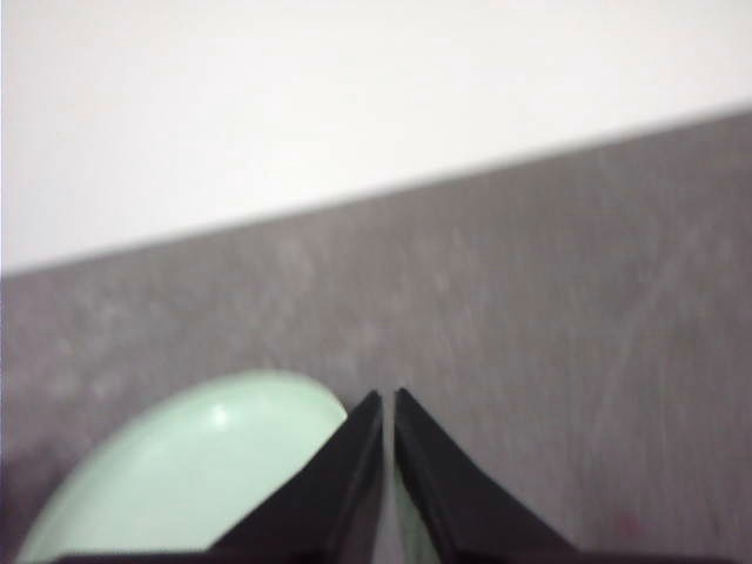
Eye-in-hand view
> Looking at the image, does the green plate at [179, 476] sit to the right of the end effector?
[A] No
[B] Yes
A
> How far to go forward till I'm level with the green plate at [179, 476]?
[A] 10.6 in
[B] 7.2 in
B
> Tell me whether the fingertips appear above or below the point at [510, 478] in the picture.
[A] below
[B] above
B
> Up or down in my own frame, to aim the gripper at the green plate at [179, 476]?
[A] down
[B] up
A
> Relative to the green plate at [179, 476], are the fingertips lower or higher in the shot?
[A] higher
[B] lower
A
